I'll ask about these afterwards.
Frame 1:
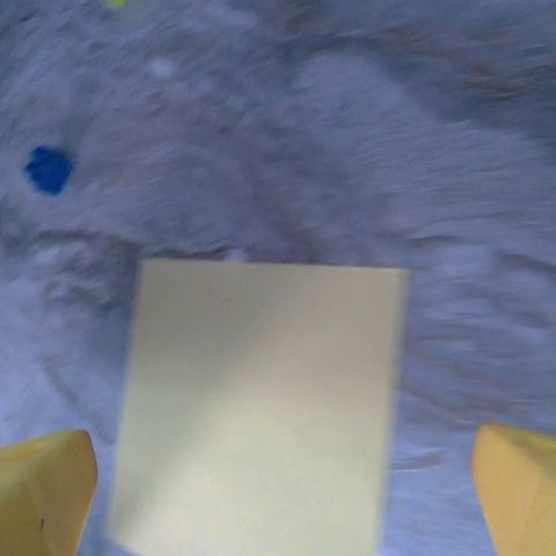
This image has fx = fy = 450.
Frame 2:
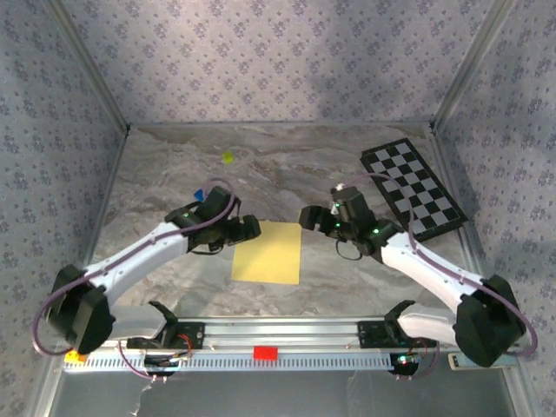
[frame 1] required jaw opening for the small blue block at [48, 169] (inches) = 1.4
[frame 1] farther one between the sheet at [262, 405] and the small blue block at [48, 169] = small blue block
